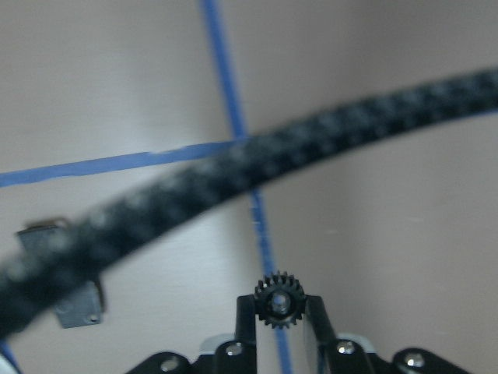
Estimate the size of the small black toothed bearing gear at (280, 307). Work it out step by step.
Real span ≈ 2.1 cm
Edges: (277, 273), (283, 326)
Span in the image = √((283 - 277)² + (326 - 273)²) = 53 px
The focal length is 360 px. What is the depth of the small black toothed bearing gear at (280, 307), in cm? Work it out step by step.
Distance = focal length · real span / span in the image = 360 · 2.1 / 53 = 14.3 cm
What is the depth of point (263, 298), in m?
0.148
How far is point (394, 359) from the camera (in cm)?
10.4
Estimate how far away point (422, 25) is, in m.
0.215
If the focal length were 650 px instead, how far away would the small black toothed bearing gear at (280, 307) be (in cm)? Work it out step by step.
Distance = focal length · real span / span in the image = 650 · 2.1 / 53 = 25.8 cm
